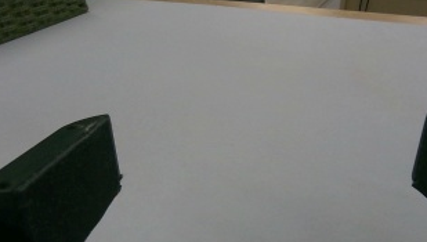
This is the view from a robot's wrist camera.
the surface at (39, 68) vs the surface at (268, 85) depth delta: 0.09 meters
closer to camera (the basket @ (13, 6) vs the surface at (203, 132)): the surface at (203, 132)
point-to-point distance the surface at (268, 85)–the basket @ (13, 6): 0.39 meters
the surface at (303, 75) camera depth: 0.29 meters
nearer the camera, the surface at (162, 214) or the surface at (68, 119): the surface at (162, 214)
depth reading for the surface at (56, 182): 0.07 meters
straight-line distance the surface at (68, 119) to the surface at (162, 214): 0.15 meters
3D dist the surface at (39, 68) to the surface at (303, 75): 0.30 meters
